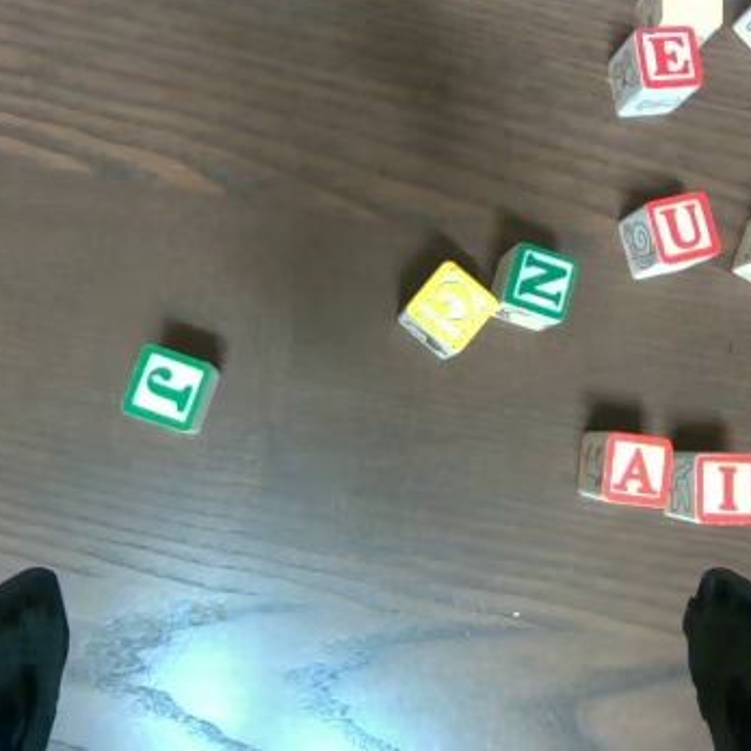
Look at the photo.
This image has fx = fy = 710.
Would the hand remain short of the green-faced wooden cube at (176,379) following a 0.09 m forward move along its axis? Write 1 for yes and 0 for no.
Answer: 1
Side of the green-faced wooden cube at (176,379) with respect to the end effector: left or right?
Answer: left
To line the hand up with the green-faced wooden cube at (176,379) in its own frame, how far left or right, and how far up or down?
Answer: left by 0.080 m, then down by 0.062 m
